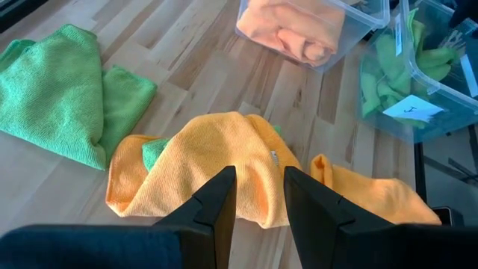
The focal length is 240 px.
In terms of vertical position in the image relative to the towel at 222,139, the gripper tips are further down.
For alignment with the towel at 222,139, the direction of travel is left.
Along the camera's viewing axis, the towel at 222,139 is 13 inches out.
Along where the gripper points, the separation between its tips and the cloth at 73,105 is 8 inches.
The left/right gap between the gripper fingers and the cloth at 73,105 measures 9 inches left.
